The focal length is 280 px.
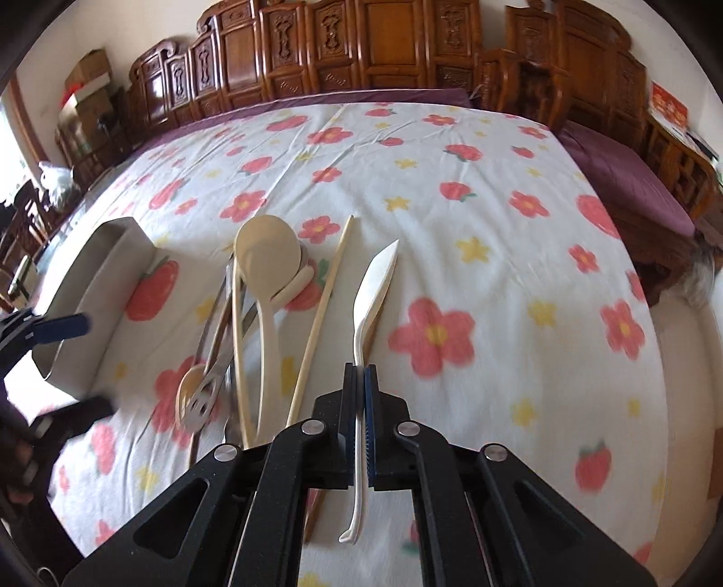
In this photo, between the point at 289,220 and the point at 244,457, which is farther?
the point at 289,220

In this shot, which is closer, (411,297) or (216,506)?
(216,506)

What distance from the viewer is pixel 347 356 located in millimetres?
172

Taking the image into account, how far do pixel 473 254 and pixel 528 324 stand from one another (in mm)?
71

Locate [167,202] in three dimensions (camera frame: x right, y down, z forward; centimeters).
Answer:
(-29.1, -15.6, 32.8)

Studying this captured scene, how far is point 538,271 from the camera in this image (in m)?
0.190

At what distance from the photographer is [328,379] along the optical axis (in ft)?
0.541

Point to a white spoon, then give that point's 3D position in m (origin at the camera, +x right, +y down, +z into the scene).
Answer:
[377, 282], at (0.011, -0.014, 0.174)

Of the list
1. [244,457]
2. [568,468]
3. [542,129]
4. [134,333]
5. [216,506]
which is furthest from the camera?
[542,129]

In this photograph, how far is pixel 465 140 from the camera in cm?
31.9

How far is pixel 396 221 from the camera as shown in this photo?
23.4 centimetres

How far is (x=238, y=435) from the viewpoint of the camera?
0.485 feet

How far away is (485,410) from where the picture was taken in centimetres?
14.2

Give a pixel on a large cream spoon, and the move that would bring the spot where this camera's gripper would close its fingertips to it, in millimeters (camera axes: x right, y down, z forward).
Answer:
(267, 258), offset (-68, -70, 62)

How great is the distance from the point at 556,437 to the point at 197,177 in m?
0.524

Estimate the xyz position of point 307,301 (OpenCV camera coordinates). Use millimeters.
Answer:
(-38, -2, 197)

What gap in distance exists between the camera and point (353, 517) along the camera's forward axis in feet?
0.383

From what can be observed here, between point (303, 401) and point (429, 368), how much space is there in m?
0.078
